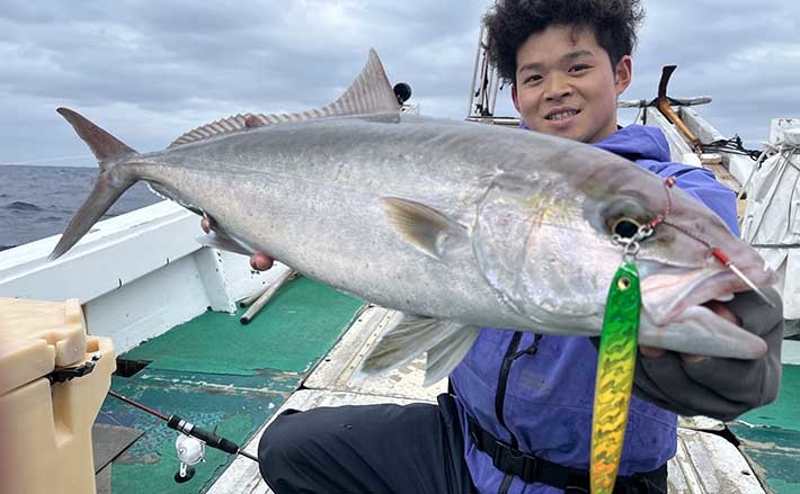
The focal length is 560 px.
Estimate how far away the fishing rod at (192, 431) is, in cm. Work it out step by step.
Edge pixels: (108, 392), (258, 460)
Real size ≈ 28.4 cm
Size in pixels = sqrt((258 - 108)^2 + (460 - 392)^2) = 165 px
Depth = focal length * real size / size in pixels = 560 * 28.4 / 165 = 96.4 cm
